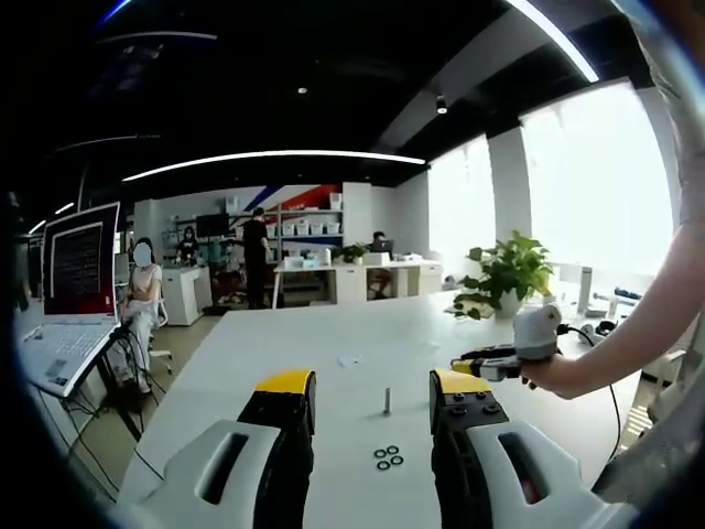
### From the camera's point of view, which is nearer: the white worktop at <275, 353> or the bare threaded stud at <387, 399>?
the bare threaded stud

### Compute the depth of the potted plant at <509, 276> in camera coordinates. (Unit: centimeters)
approx. 76.3 cm

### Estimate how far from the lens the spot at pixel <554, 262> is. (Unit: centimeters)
approx. 181.8 cm

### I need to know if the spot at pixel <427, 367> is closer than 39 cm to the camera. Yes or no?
no

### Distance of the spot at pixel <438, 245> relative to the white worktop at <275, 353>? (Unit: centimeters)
approx. 371.4 cm

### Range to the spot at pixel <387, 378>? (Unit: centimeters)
approx. 47.8 cm

